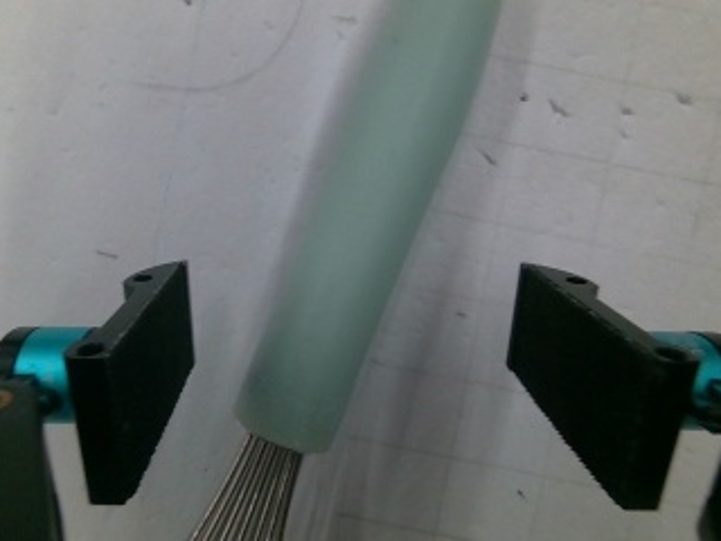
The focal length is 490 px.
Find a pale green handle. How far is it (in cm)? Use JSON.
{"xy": [402, 122], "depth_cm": 9.7}
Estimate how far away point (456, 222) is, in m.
0.119
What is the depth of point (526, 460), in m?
0.121
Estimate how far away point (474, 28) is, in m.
0.100
